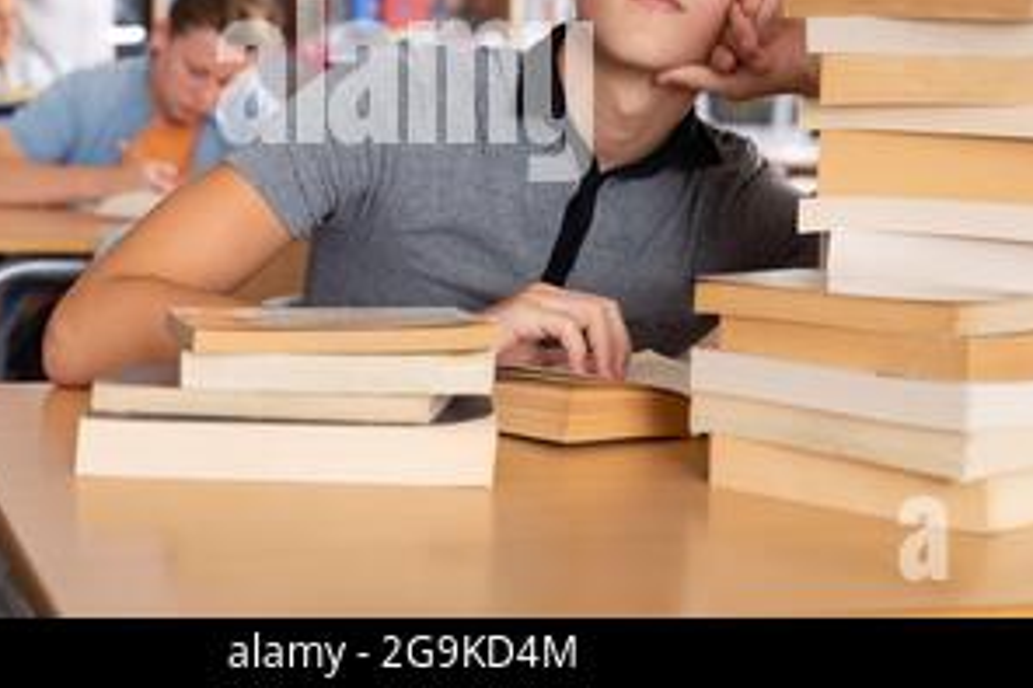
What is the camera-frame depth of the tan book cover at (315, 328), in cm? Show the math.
Opposite edges: (174, 330), (496, 330)
Physical size across the view: about 19.9 cm
Size in the image = 496 - 174 = 322 px
Focal length: about 2230 px
Distance from the camera = focal length * physical size / size in the image = 2230 * 19.9 / 322 = 137.8 cm
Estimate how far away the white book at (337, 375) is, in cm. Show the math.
Opposite edges: (179, 373), (495, 375)
Physical size across the view: about 19.4 cm
Size in the image = sqrt((495 - 179)^2 + (375 - 373)^2) = 316 px
Distance from the camera = focal length * physical size / size in the image = 2230 * 19.4 / 316 = 136.9 cm
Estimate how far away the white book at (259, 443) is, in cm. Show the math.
Opposite edges: (76, 441), (498, 441)
Physical size across the view: about 25.9 cm
Size in the image = 498 - 76 = 422 px
Distance from the camera = focal length * physical size / size in the image = 2230 * 25.9 / 422 = 136.9 cm
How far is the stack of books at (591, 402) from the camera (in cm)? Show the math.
Opposite edges: (494, 404), (689, 395)
Physical size across the view: about 13.6 cm
Size in the image = sqrt((689 - 494)^2 + (404 - 395)^2) = 195 px
Distance from the camera = focal length * physical size / size in the image = 2230 * 13.6 / 195 = 155.5 cm
